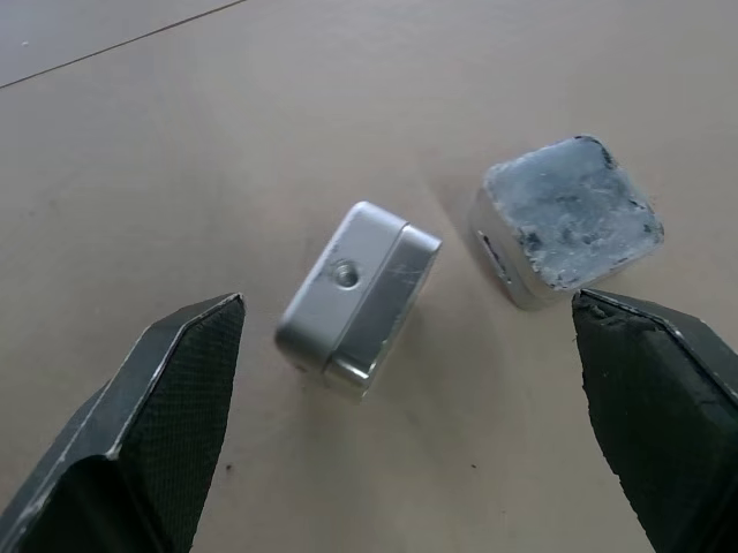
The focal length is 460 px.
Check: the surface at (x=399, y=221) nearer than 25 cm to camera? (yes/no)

Yes

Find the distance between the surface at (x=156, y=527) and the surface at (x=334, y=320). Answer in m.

roughly 0.058 m

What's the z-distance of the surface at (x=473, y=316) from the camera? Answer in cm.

Close to 14.6 cm.

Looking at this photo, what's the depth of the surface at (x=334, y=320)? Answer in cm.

I'd say 11.0 cm.

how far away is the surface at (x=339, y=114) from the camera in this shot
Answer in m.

About 0.175 m.

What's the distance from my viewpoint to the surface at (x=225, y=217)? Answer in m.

0.155 m.

